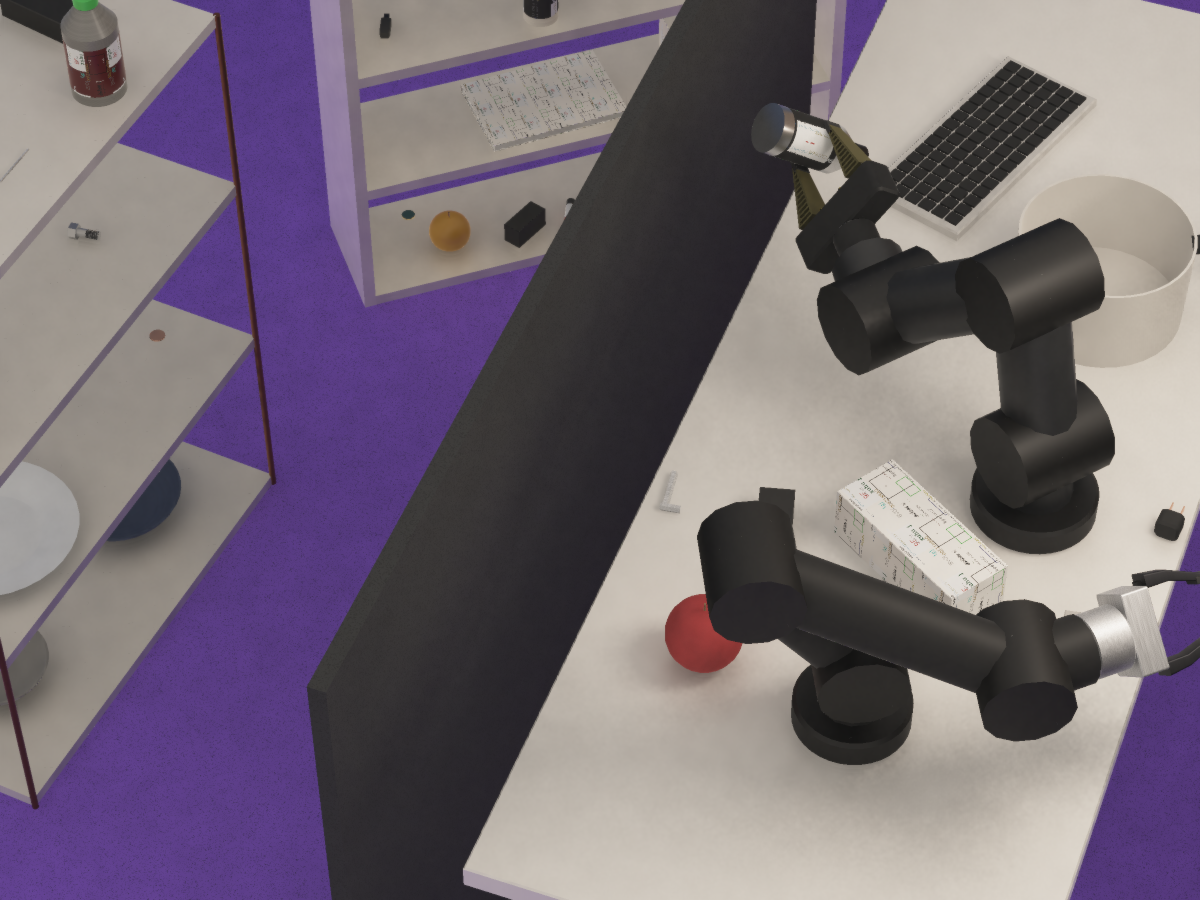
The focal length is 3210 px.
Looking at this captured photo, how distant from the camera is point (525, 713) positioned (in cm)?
377.9

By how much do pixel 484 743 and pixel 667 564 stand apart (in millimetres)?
351

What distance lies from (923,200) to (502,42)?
1012mm

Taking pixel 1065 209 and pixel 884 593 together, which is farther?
pixel 1065 209

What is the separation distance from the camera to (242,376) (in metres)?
4.792

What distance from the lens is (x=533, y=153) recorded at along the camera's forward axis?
4775mm

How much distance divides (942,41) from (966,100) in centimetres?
12.8

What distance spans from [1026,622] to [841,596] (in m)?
0.188

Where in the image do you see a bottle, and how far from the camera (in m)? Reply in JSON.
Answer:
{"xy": [795, 138], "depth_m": 3.555}

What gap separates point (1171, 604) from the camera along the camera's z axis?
176.81 inches

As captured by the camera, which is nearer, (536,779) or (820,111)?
(536,779)

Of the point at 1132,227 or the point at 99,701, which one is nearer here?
the point at 1132,227

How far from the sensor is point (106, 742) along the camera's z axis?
4.339 m

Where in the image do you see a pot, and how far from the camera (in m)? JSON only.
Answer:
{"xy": [1131, 259], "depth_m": 3.740}

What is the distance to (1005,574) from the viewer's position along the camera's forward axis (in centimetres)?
335.8

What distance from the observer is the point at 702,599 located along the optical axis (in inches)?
130.37

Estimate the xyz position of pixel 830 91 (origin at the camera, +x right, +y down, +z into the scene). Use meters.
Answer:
(0.351, -0.546, 4.891)

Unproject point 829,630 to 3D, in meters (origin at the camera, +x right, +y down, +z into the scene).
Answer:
(0.221, 0.174, 3.093)

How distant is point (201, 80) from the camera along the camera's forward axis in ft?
17.180
